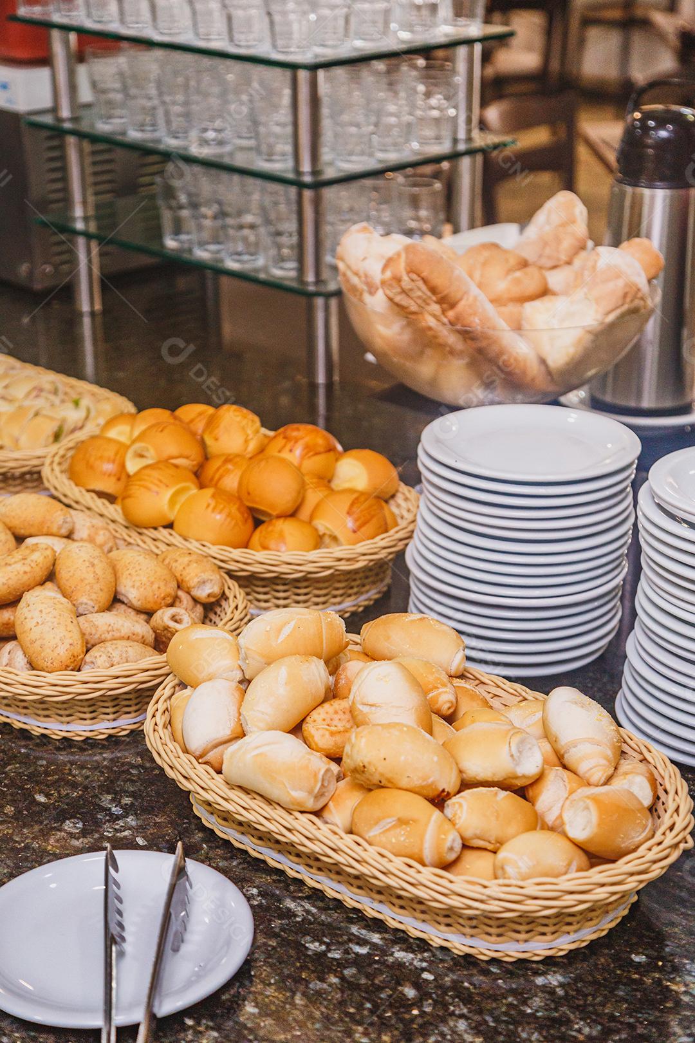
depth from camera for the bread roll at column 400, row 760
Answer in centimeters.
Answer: 116.2
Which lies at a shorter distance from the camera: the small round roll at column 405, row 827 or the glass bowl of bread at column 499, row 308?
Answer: small round roll
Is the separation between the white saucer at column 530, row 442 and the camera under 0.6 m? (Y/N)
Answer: N.
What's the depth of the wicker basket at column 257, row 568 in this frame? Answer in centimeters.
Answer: 149.3
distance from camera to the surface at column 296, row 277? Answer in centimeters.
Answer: 225.0
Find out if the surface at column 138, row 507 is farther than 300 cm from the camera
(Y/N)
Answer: N.
